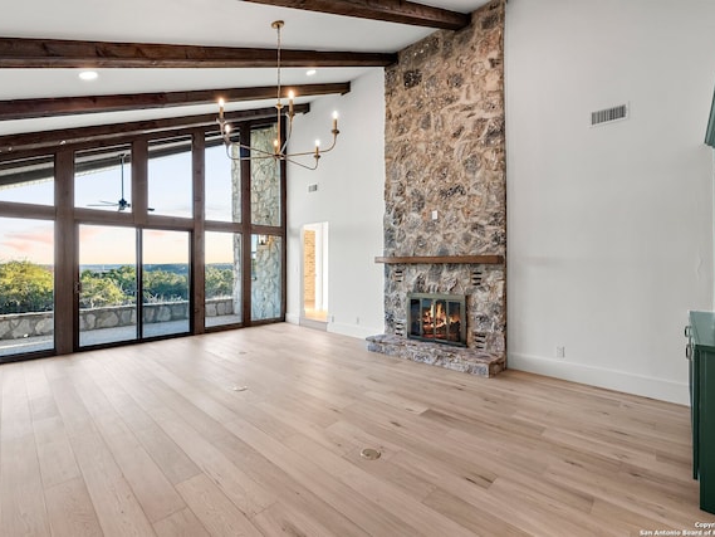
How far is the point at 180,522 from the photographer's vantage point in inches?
74.4

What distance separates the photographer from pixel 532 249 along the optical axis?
449 cm

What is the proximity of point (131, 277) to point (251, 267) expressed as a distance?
2.30 m

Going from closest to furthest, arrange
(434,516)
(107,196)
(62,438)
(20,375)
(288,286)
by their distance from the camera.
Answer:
(434,516) → (62,438) → (20,375) → (107,196) → (288,286)

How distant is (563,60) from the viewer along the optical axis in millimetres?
4208

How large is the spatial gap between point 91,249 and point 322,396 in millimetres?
4677

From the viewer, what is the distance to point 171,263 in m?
6.50

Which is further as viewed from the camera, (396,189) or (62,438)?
(396,189)

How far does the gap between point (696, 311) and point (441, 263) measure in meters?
2.68

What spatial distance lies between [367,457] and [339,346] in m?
3.37

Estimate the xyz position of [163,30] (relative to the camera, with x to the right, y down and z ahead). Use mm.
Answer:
(-1881, -2304, 3443)

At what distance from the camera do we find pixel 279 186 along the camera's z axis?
8116 millimetres

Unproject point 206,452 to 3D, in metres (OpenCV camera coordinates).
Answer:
(-1.10, 1.34, 2.59)

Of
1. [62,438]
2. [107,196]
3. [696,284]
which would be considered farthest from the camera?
[107,196]

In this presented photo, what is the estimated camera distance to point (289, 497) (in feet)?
6.94

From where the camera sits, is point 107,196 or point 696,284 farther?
point 107,196

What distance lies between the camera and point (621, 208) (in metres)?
3.85

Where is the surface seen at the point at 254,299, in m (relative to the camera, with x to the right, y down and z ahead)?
(-2.23, 0.68, 7.73)

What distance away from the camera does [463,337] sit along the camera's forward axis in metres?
4.98

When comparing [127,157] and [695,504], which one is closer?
[695,504]

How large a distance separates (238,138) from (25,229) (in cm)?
402

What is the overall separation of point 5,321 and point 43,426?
312cm

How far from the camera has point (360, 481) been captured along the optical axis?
7.50ft
